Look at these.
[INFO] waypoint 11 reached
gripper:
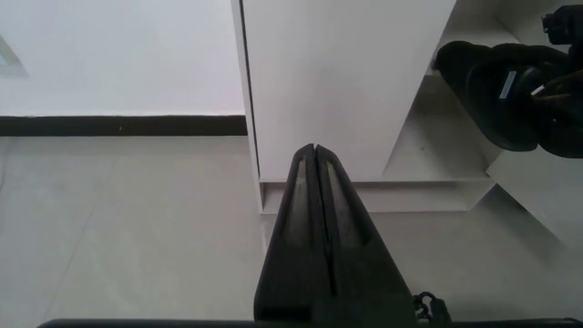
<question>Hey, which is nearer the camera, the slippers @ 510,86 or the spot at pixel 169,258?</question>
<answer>The slippers @ 510,86</answer>
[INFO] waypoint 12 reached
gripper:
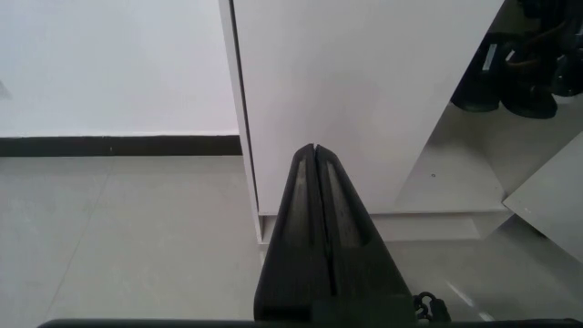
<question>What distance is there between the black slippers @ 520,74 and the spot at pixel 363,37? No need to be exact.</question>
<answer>21 cm</answer>
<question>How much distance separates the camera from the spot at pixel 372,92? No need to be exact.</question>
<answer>28 cm</answer>
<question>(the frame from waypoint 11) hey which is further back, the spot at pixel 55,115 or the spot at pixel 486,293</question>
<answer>The spot at pixel 55,115</answer>
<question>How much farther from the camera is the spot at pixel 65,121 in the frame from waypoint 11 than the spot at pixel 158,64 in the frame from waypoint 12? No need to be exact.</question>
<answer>15 cm</answer>
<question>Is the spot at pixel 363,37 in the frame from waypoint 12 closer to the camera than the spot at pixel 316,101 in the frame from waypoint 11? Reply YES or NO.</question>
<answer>YES</answer>
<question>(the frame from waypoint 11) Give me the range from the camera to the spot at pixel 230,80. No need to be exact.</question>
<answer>58 cm</answer>
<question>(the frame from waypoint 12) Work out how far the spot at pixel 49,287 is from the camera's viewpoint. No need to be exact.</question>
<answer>49 cm</answer>
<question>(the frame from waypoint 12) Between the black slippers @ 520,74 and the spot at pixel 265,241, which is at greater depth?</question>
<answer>The spot at pixel 265,241</answer>
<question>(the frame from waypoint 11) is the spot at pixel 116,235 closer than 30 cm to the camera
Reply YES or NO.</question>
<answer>NO</answer>
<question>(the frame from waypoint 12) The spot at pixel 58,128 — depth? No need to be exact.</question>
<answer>58 cm</answer>
